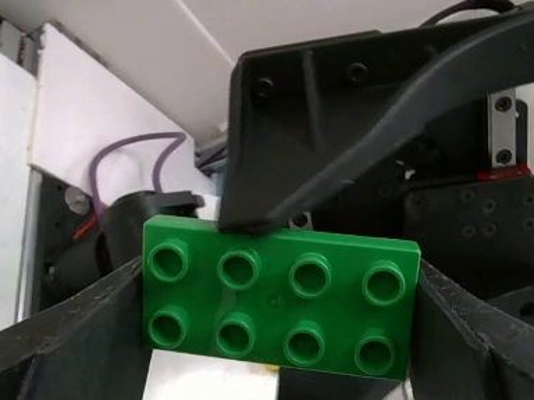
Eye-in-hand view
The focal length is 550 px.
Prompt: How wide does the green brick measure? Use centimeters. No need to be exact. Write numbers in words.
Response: Three centimetres.

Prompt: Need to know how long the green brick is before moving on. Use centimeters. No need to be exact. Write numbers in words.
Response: Six centimetres.

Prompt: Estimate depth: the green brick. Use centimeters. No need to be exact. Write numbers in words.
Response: Twelve centimetres.

